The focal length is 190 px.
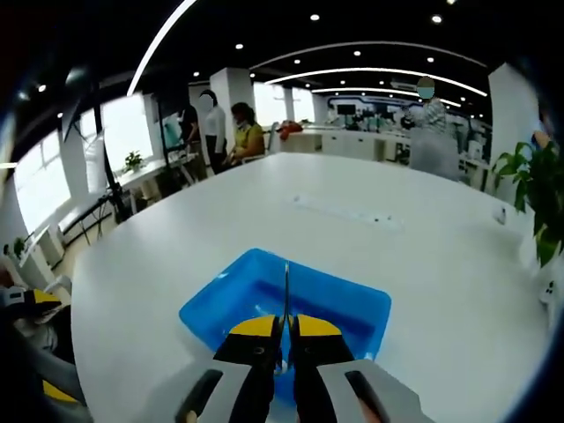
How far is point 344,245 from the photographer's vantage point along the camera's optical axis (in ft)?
0.96

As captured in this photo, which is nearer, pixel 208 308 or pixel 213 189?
pixel 208 308

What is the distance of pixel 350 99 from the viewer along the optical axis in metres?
4.59

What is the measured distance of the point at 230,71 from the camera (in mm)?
2778

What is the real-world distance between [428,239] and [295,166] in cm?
56.9

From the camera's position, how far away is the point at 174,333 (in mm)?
170

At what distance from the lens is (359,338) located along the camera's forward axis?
0.511ft

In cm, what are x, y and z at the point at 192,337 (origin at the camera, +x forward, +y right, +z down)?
(16.8, -10.7, 13.1)

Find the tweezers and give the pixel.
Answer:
(285, 287)

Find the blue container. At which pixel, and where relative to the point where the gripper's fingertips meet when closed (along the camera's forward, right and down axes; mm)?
(263, 296), offset (92, -29, 26)

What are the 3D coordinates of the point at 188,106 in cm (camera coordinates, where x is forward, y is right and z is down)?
(118.4, -81.5, -100.8)

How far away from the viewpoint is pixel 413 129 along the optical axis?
102.3cm

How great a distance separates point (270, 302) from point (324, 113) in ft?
20.92

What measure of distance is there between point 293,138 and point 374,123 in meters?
3.14

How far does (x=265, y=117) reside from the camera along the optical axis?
16.068 feet

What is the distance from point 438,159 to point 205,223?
4.973 feet

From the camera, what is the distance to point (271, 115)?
16.370 feet

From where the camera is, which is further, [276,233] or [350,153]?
[350,153]

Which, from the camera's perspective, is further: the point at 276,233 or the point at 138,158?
the point at 138,158
